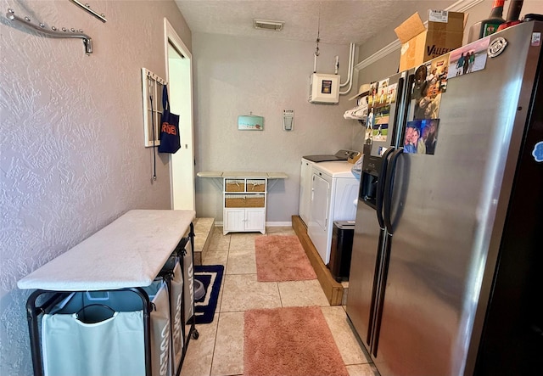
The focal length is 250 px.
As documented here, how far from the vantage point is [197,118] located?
11.4 feet

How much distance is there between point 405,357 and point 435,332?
0.31 meters

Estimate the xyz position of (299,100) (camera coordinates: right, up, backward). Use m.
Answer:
(0.40, 1.27, -3.60)

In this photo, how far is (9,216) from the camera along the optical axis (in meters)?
0.82

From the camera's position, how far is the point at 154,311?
94cm

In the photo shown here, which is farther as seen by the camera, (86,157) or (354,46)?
(354,46)

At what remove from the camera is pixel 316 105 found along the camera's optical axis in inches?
144

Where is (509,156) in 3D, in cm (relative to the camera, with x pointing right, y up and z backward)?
(73, 10, -76)

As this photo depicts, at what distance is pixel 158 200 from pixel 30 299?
1421mm

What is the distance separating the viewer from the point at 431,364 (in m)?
1.03

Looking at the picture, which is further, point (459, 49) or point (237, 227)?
point (237, 227)

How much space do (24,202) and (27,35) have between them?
588mm

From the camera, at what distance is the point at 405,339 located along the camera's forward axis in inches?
47.8

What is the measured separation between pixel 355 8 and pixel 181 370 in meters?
3.43

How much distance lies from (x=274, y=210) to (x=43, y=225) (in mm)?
3121

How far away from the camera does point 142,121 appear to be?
1.82m

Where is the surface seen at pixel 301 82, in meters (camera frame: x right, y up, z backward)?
(0.43, 1.51, -3.56)

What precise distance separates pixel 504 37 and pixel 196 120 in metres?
3.29

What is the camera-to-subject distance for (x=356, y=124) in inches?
143

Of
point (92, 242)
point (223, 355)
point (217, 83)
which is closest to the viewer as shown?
point (92, 242)

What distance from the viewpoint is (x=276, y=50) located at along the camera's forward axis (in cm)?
344

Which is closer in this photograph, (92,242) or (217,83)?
(92,242)

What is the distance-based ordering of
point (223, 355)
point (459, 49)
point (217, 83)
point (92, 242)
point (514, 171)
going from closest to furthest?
point (514, 171), point (459, 49), point (92, 242), point (223, 355), point (217, 83)
